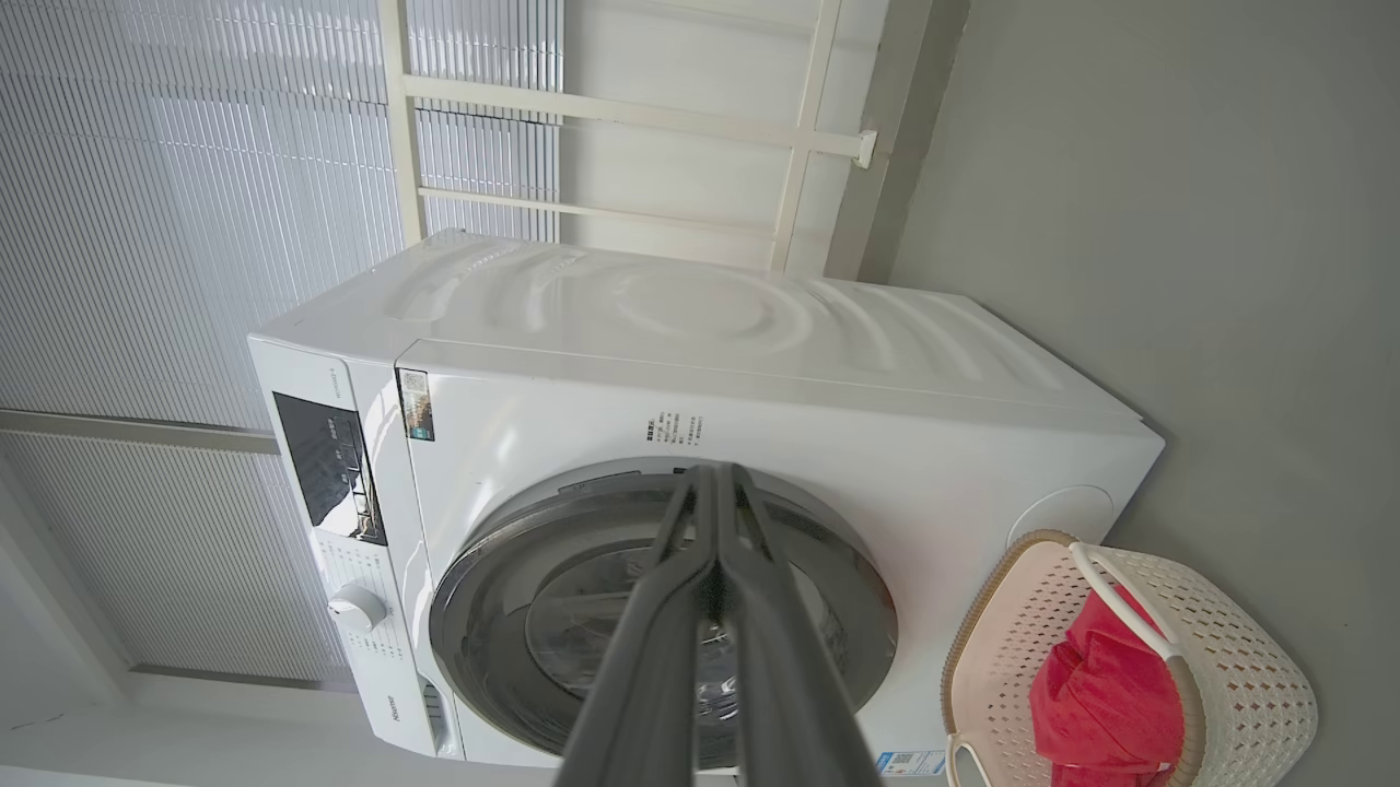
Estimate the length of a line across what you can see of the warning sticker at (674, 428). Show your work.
Physical span ≈ 4.5 cm
Edge pixels: (647, 425), (702, 431)
Apparent span = √((702 − 647)² + (431 − 425)²) = 55 px
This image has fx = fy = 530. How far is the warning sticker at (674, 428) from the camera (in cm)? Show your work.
Distance = focal length × physical span / apparent span = 530 × 4.5 / 55 = 43.4 cm
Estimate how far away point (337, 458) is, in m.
0.476
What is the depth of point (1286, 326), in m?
0.378
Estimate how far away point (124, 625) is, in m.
1.767
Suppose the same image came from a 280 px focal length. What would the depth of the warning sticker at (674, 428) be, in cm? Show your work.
Distance = focal length × physical span / apparent span = 280 × 4.5 / 55 = 22.9 cm
